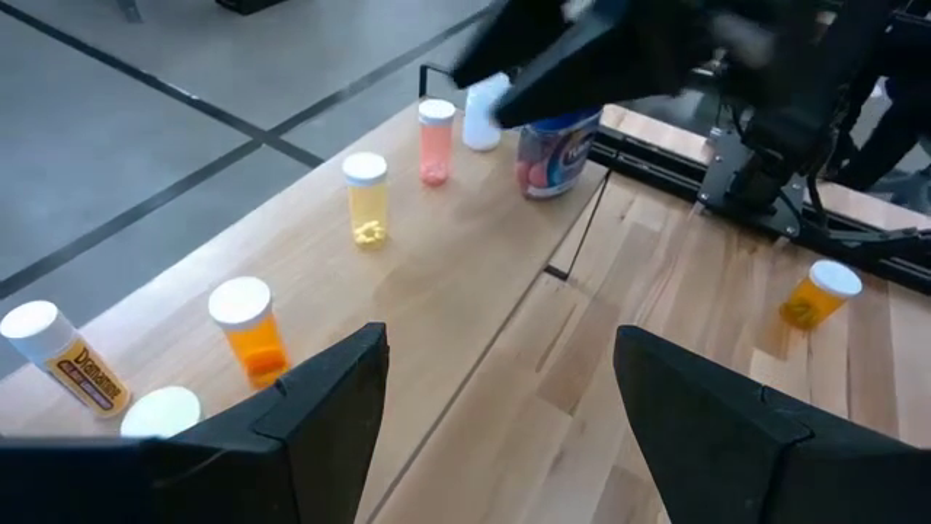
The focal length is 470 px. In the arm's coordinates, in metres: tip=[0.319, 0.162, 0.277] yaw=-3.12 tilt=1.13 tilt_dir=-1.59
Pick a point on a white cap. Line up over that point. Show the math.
White cap: at (163, 414)
Where the gripper would land: below the image
Offset right in the image: about -0.119 m
Offset up in the image: about 0.020 m
Image right, in the arm's axes = (cos(yaw), sin(yaw)) = (cos(-3.12), sin(-3.12)) = (-1.000, -0.022)
Image up, in the arm's axes = (-sin(yaw), cos(yaw)) = (0.022, -1.000)
Move = offset right * image right + offset up * image up = -0.119 * (-1.000, -0.022) + 0.020 * (0.022, -1.000) = (0.119, -0.017) m
Target = tip + move = (0.319, 0.162) + (0.119, -0.017) = (0.438, 0.145) m
Length of the move = sqrt(0.119^2 + (-0.017)^2) = 0.120 m
Lined up already (within 0.02 m)? 0.120 >= 0.02, so no
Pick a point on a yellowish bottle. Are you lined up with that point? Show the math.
Yellowish bottle: at (364, 165)
Where the gripper would land: below the image
Offset right in the image: about -0.069 m
Offset up in the image: about 0.184 m
Image right, in the arm's axes = (cos(yaw), sin(yaw)) = (cos(-3.12), sin(-3.12)) = (-1.000, -0.022)
Image up, in the arm's axes = (-sin(yaw), cos(yaw)) = (0.022, -1.000)
Move = offset right * image right + offset up * image up = -0.069 * (-1.000, -0.022) + 0.184 * (0.022, -1.000) = (0.073, -0.182) m
Target = tip + move = (0.319, 0.162) + (0.073, -0.182) = (0.392, -0.020) m
Length of the move = sqrt(0.073^2 + (-0.182)^2) = 0.196 m
Lined up (within 0.02 m)? 0.196 >= 0.02, so no
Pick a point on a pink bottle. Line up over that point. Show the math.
Pink bottle: at (438, 111)
Where the gripper would land: below the image
Offset right in the image: about -0.027 m
Offset up in the image: about 0.258 m
Image right, in the arm's axes = (cos(yaw), sin(yaw)) = (cos(-3.12), sin(-3.12)) = (-1.000, -0.022)
Image up, in the arm's axes = (-sin(yaw), cos(yaw)) = (0.022, -1.000)
Move = offset right * image right + offset up * image up = -0.027 * (-1.000, -0.022) + 0.258 * (0.022, -1.000) = (0.033, -0.257) m
Target = tip + move = (0.319, 0.162) + (0.033, -0.257) = (0.352, -0.095) m
Length of the move = sqrt(0.033^2 + (-0.257)^2) = 0.259 m
Lined up already (within 0.02 m)? 0.259 >= 0.02, so no
